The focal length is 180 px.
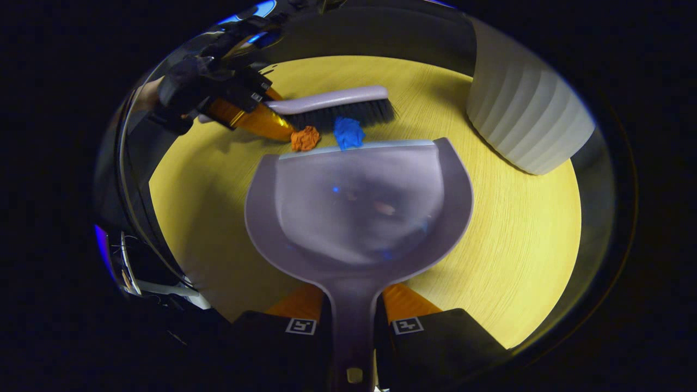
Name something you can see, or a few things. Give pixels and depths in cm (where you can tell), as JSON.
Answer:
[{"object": "broom", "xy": [337, 106]}, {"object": "dustpan", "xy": [360, 207], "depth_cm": 15.7}, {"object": "orange scrap", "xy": [305, 138], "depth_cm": 18.4}]

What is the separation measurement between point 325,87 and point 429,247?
1.115ft

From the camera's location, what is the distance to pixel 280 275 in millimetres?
148

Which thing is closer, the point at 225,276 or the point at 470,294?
the point at 470,294

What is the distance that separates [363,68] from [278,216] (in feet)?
1.28

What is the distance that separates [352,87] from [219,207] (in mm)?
311

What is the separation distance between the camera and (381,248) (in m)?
0.14

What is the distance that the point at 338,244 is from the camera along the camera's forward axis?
150mm

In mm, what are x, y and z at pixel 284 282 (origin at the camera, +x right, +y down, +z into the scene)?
(-63, 92, 145)

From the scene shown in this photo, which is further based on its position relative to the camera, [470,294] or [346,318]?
[470,294]

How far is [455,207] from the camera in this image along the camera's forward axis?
125 mm

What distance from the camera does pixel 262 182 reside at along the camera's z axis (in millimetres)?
168

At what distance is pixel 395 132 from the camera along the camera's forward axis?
7.52 inches

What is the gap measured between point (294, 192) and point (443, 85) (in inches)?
13.45

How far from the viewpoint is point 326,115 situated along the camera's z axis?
0.18 metres

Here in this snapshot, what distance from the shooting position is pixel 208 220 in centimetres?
19.2

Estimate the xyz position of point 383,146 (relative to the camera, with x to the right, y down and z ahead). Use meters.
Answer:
(0.035, -0.064, 0.171)

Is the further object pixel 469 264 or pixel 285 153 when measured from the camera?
pixel 285 153
